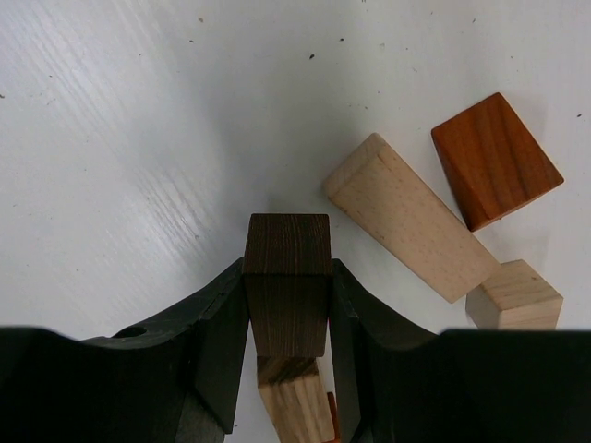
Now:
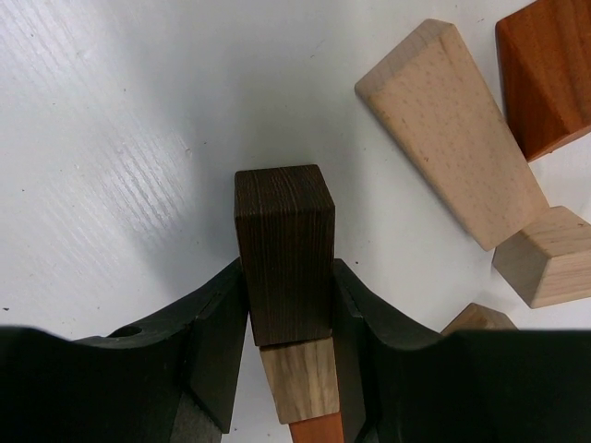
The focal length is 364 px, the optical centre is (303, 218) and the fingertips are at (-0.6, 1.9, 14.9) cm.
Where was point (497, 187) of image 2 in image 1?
[449, 253]
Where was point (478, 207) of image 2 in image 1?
[435, 269]
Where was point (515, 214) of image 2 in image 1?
[470, 273]
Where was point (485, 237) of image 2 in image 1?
[447, 292]
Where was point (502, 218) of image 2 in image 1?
[459, 277]
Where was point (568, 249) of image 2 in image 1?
[518, 302]
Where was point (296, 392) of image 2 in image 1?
[293, 422]
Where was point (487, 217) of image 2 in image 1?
[444, 277]
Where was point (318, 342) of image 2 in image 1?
[306, 379]
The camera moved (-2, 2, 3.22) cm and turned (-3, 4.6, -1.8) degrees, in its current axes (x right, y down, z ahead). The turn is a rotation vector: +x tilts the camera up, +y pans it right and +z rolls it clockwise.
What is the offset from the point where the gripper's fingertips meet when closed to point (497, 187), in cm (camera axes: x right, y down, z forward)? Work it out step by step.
Same point in image 1: (449, 253)
Lens distortion: small
Without the rotation = (449, 253) rotated by (3, -4.6, 1.8) degrees = (415, 237)
Disparity in x = 415 − 497 = -82 px
Pixels from centre = 415 − 303 = 112 px
Depth = (focal length × move right − pixels from centre × move ahead) ÷ disparity = (364 × (-2) − 112 × 3.22) ÷ (-82) = (-728 − 360.64) ÷ (-82) = -1088.64 ÷ (-82) = 13.3 cm
Right of the camera = (x − centre x) × depth ÷ focal length = (497 − 303) × 13.3 ÷ 364 = 7.1 cm
Down from the camera = (y − centre y) × depth ÷ focal length = (187 − 218) × 13.3 ÷ 364 = -1.1 cm
From the fingertips = (right, down, depth) − fingertips = (7.1, -1.1, 13.3) − (-0.6, 1.9, 14.9) = (7.7, -3.0, -1.6) cm
Between the fingers? no
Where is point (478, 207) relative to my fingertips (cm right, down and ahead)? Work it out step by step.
Same point in image 1: (435, 269)
Lens distortion: small
Without the rotation = (435, 269) rotated by (3, -4.6, 1.8) degrees = (401, 252)
Disparity in x = 401 − 478 = -77 px
Pixels from centre = 401 − 303 = 98 px
Depth = (focal length × move right − pixels from centre × move ahead) ÷ disparity = (364 × (-2) − 98 × 3.22) ÷ (-77) = (-728 − 315.56) ÷ (-77) = -1043.56 ÷ (-77) = 13.6 cm
Right of the camera = (x − centre x) × depth ÷ focal length = (478 − 303) × 13.6 ÷ 364 = 6.5 cm
Down from the camera = (y − centre y) × depth ÷ focal length = (207 − 218) × 13.6 ÷ 364 = -0.4 cm
From the fingertips = (right, down, depth) − fingertips = (6.5, -0.4, 13.6) − (-0.6, 1.9, 14.9) = (7.1, -2.3, -1.3) cm
Between the fingers? no
